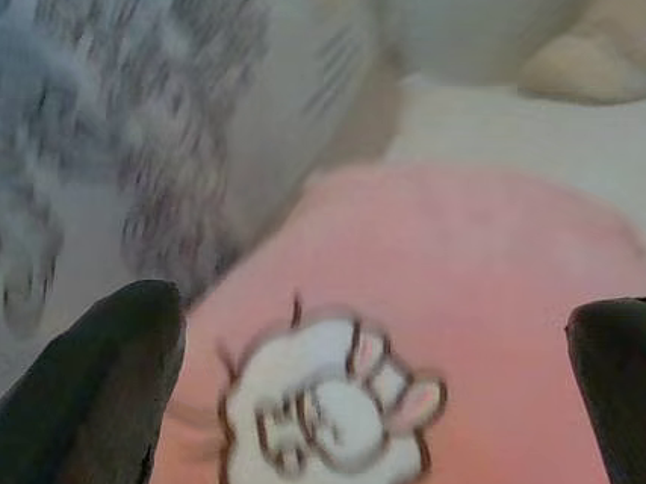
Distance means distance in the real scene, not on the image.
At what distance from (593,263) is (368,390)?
6.11 inches

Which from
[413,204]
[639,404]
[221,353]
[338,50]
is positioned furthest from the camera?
[338,50]

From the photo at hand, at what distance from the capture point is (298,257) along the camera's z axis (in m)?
0.285

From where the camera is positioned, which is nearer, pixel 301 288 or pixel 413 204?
pixel 301 288

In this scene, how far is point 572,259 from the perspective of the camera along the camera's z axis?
0.298 metres

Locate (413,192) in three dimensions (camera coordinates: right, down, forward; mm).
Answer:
(51, -27, 348)

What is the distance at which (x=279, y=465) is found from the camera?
196mm

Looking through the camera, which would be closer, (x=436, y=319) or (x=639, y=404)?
(x=639, y=404)

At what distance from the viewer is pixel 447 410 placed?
0.208 m

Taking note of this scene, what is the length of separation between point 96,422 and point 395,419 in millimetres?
153

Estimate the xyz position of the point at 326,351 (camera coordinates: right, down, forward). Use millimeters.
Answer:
(1, 41, 227)

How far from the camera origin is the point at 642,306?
8.9 centimetres

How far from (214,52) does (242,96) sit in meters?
0.050

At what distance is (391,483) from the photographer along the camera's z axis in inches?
7.53

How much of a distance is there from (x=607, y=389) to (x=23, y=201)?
19.9cm

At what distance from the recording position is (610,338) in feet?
0.291

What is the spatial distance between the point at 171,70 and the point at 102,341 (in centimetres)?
28.1

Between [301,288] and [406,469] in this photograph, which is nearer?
[406,469]

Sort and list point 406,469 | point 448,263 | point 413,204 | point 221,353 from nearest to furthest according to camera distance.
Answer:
point 406,469, point 221,353, point 448,263, point 413,204

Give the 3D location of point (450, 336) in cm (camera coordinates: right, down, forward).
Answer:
(4.8, 3.6, 23.3)

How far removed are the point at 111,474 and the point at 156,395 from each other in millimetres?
20

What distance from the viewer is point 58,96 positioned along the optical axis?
241mm

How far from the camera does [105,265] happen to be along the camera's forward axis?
258mm
